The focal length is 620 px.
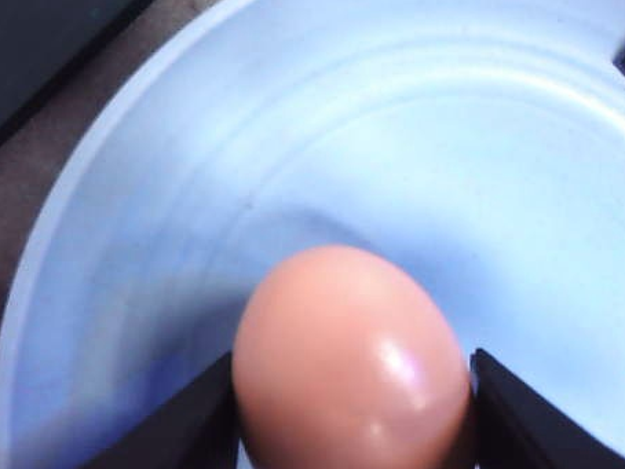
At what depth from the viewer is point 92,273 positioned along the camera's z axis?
117 mm

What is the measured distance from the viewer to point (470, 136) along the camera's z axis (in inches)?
6.04

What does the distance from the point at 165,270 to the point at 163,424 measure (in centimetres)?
4.1

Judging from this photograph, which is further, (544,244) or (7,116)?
(7,116)

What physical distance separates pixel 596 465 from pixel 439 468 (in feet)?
0.084

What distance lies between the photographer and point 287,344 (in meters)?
0.103

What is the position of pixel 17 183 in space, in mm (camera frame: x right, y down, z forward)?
(-105, -18, 234)

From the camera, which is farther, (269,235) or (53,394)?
(269,235)

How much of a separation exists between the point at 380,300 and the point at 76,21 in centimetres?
19.8

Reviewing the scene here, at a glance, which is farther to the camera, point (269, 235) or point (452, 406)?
point (269, 235)

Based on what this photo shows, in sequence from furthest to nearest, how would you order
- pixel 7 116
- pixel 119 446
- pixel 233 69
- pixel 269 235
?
1. pixel 7 116
2. pixel 269 235
3. pixel 233 69
4. pixel 119 446

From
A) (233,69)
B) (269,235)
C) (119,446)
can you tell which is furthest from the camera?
(269,235)

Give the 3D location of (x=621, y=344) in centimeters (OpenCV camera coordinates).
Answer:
(7.7, 2.8, 15.1)

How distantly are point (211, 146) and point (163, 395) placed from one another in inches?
2.03

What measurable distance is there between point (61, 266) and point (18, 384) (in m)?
0.020

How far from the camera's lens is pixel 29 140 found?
0.238m

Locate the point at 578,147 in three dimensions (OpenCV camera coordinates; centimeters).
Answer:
(6.8, -2.2, 15.4)

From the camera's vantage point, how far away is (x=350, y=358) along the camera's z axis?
3.86 inches

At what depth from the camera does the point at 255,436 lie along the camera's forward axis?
0.104 m

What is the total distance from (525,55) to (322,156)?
5.4 centimetres

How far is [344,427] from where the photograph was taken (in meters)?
0.095

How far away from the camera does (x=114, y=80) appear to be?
0.244m

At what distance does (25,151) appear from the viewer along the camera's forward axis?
23.7cm
